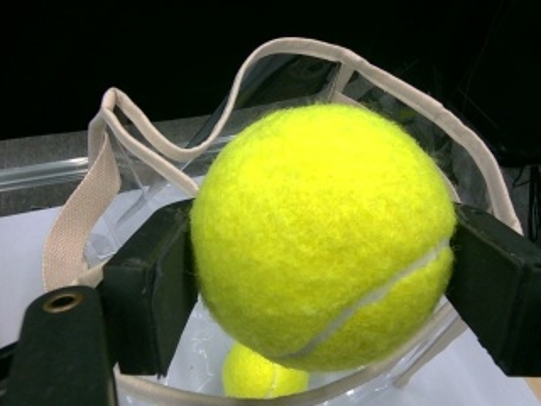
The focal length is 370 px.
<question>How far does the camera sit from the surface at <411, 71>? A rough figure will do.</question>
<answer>The surface at <411, 71> sits about 1447 mm away.</answer>
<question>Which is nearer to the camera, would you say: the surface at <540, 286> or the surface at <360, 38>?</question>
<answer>The surface at <540, 286>, by the look of it.</answer>
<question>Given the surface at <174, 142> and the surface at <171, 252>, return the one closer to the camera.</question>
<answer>The surface at <171, 252>, by the look of it.</answer>
